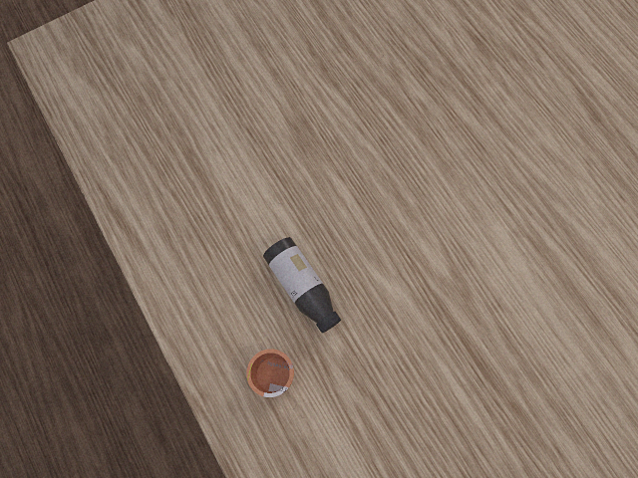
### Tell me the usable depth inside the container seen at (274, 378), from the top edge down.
3.7 centimetres

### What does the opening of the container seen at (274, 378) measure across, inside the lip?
4.8 centimetres

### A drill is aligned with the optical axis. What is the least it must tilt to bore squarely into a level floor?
17 degrees

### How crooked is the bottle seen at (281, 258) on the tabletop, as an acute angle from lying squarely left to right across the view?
56 degrees

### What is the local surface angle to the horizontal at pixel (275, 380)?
0 degrees

